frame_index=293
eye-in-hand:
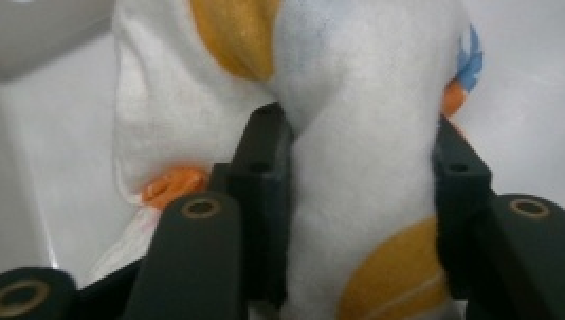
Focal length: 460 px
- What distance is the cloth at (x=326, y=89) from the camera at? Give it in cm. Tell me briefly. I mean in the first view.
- Estimated at 8.7 centimetres.
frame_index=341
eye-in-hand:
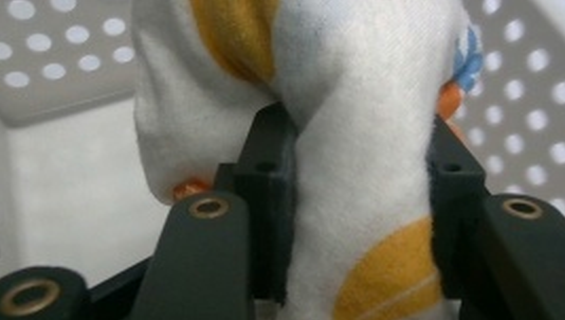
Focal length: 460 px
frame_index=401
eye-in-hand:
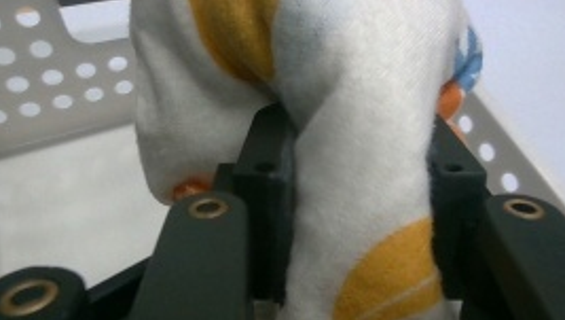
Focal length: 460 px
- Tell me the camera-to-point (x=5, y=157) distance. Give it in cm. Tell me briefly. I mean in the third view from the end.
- It's roughly 13.5 centimetres from the lens.
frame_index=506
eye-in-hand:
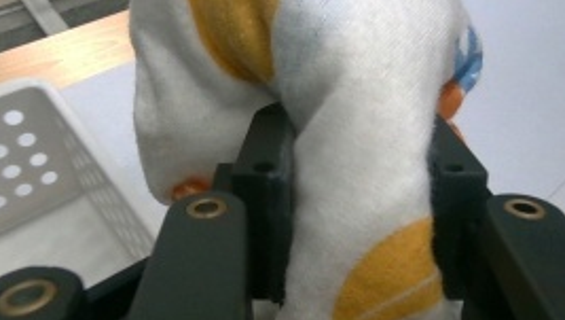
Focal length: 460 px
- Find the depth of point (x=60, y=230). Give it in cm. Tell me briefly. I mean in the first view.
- Close to 13.5 centimetres.
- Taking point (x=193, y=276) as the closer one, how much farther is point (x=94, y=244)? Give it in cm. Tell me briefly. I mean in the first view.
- It's 6.9 centimetres farther away.
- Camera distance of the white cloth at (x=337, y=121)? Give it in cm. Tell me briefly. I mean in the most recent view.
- Around 8.5 centimetres.
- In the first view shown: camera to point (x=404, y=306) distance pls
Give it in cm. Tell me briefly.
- Point (x=404, y=306) sits about 8.0 centimetres away.
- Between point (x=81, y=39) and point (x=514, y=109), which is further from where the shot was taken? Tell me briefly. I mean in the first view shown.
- It's point (x=81, y=39).
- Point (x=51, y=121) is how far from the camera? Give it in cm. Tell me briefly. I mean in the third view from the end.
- 21.5 centimetres from the camera.
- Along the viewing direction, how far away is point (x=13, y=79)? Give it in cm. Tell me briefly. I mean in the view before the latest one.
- Its depth is about 21.3 centimetres.
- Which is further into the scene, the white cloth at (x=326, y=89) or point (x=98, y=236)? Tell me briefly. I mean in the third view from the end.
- Probably point (x=98, y=236).
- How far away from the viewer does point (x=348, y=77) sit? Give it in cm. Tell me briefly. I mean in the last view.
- That's 8.4 centimetres.
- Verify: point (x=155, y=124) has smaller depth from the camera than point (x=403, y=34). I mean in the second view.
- No.
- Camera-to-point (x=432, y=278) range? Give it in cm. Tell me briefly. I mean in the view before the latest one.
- Its depth is about 8.2 centimetres.
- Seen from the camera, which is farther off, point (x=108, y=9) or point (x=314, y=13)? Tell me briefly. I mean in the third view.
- Looks like point (x=108, y=9).
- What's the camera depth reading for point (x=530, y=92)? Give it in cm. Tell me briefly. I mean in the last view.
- 38.5 centimetres or so.
